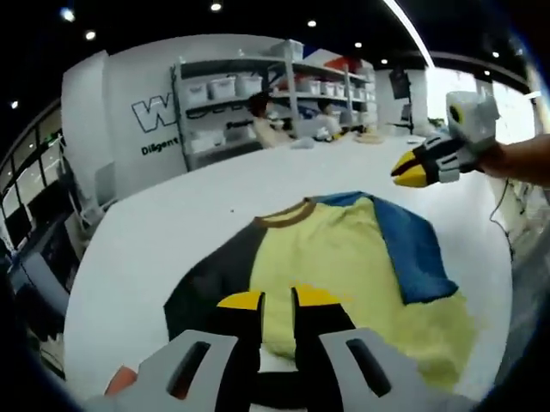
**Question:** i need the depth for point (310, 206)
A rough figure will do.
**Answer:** 37 cm

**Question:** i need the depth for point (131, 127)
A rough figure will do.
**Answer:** 158 cm

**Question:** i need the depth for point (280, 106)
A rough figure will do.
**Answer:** 275 cm

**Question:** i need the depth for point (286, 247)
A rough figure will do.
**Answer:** 27 cm

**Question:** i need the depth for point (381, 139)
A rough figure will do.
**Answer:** 106 cm

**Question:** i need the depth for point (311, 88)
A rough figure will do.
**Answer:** 247 cm

